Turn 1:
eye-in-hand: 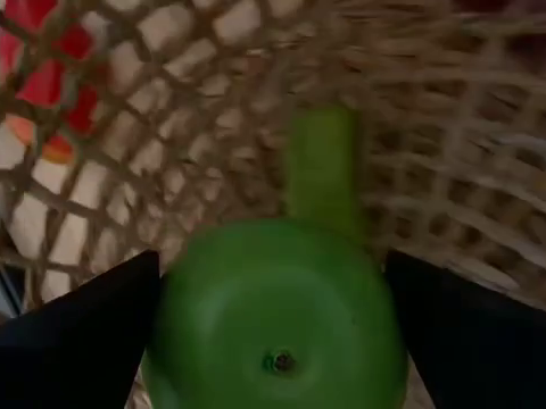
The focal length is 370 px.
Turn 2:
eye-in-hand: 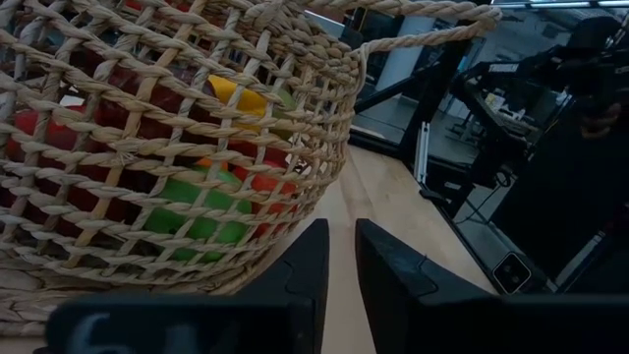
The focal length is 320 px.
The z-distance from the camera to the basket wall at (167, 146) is 18 cm.
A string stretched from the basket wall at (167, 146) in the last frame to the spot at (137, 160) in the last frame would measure 2 cm.
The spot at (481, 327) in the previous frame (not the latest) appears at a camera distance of 7 cm.
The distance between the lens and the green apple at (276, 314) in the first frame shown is 8 cm.
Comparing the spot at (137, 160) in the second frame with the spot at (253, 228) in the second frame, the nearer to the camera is the spot at (137, 160) in the second frame.
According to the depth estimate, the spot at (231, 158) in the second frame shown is 20 cm from the camera.
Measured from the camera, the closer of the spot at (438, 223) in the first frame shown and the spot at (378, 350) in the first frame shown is the spot at (378, 350) in the first frame shown.
